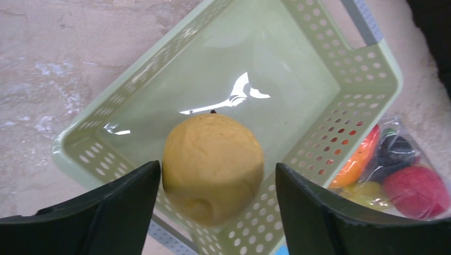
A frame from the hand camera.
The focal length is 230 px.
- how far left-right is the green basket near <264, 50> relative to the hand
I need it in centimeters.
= right by 5.2
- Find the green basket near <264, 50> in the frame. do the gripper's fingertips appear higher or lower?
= lower
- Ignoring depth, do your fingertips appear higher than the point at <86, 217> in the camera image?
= yes
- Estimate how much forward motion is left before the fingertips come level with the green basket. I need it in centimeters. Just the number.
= 18.3
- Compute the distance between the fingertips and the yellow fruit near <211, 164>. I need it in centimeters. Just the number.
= 1.4
